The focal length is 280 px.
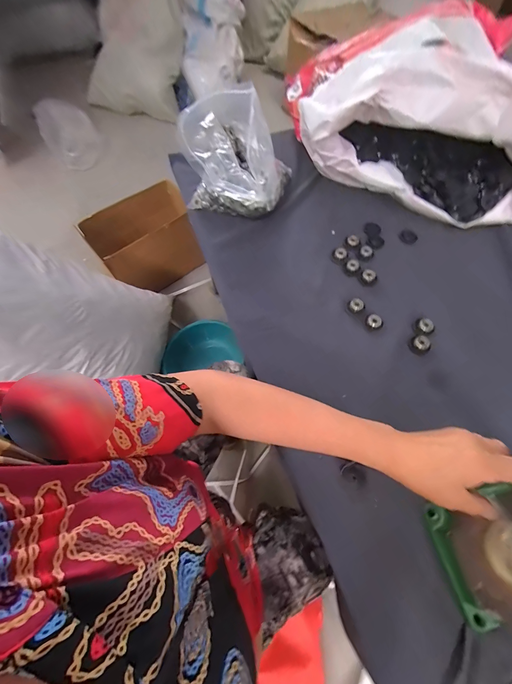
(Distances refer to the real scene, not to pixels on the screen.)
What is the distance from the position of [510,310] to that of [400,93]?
0.394 metres

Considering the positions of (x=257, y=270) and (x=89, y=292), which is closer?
(x=257, y=270)

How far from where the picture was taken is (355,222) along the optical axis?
57.2 centimetres

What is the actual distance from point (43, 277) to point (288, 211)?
53.0 cm

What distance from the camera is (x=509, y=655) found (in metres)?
0.289

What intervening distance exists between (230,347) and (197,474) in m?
0.577

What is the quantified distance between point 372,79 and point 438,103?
11.4cm

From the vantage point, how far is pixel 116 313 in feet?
2.310

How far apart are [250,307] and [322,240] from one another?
0.205 metres

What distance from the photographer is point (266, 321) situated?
0.482m

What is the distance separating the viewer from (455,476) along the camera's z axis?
0.276 meters

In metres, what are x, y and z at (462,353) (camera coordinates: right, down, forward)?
(0.352, 0.019, 0.481)

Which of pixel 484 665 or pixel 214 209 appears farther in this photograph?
pixel 214 209

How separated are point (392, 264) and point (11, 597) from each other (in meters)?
0.592

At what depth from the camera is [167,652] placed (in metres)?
0.174

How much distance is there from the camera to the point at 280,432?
32.4cm

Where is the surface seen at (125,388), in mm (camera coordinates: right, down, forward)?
(-120, 42, 258)

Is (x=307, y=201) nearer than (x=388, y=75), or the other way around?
(x=388, y=75)

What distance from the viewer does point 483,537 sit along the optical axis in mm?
309

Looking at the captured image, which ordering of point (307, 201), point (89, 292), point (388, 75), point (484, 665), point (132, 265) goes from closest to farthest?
point (484, 665) < point (388, 75) < point (307, 201) < point (89, 292) < point (132, 265)

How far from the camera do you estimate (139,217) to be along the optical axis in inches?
42.89

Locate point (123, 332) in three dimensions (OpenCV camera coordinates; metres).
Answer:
(-0.338, -0.025, 0.718)

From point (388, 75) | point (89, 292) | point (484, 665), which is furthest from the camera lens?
point (89, 292)
